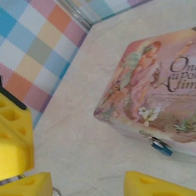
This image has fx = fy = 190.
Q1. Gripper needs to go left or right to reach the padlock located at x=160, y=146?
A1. right

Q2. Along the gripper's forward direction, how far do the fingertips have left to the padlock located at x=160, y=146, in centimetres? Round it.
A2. 16

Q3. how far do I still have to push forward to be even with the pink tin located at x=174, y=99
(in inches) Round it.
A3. 7

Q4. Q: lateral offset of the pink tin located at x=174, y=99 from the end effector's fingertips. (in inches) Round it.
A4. 5 right

